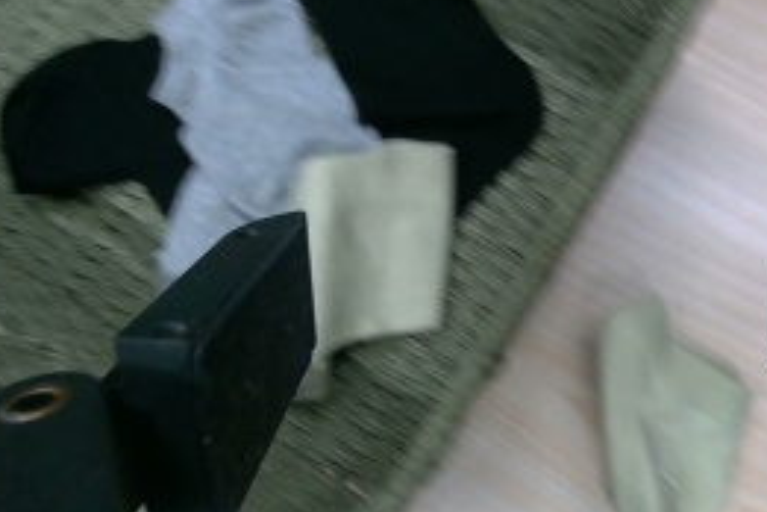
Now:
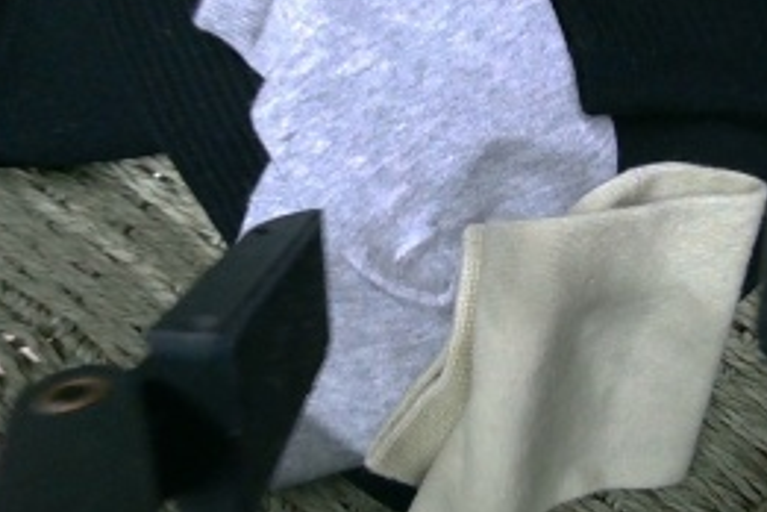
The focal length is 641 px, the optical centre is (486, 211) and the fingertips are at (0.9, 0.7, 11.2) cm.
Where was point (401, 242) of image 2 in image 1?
[259, 190]
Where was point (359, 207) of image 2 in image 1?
[237, 174]
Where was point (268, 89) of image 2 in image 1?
[192, 127]
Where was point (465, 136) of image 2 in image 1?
[294, 138]
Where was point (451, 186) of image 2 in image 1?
[286, 162]
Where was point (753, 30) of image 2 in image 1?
[441, 77]
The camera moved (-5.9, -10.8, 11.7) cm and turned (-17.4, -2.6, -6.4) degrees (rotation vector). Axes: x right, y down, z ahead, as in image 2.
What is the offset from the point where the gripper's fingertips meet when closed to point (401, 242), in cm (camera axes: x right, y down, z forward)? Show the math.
In image 1: (259, 190)
Lens distortion: small
Corrected for the turn = (259, 190) rotated by (17.4, 2.6, 6.4) degrees = (293, -37)
Shift in y = -37 - 242 = -279 px
Pixels from centre = -37 - 211 = -248 px
Depth = (focal length × move down - pixels from centre × move ahead) / shift = (641 × (-10.8) - (-248) × 11.7) / (-279) = (-6922.8 - (-2901.6)) / (-279) = -4021.2 / (-279) = 14.4 cm
Right of the camera = (x - centre x) × depth / focal length = (401 - 486) × 14.4 / 641 = -1.9 cm
Down from the camera = (y - centre y) × depth / focal length = (242 - 211) × 14.4 / 641 = 0.7 cm
Offset = (right, down, depth) - fingertips = (-1.9, 0.7, 14.4) - (0.9, 0.7, 11.2) = (-2.8, 0.0, 3.2) cm
Between the fingers? no
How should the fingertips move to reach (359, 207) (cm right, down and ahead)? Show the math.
In image 1: (237, 174)
Lens distortion: small
Corrected for the turn = (237, 174) rotated by (17.4, 2.6, 6.4) degrees = (270, -57)
Shift in y = -57 - 207 = -264 px
Pixels from centre = -57 - 211 = -268 px
Depth = (focal length × move down - pixels from centre × move ahead) / shift = (641 × (-10.8) - (-268) × 11.7) / (-264) = (-6922.8 - (-3135.6)) / (-264) = -3787.2 / (-264) = 14.3 cm
Right of the camera = (x - centre x) × depth / focal length = (359 - 486) × 14.3 / 641 = -2.8 cm
Down from the camera = (y - centre y) × depth / focal length = (207 - 211) × 14.3 / 641 = -0.1 cm
Offset = (right, down, depth) - fingertips = (-2.8, -0.1, 14.3) - (0.9, 0.7, 11.2) = (-3.7, -0.8, 3.1) cm
Between the fingers? no
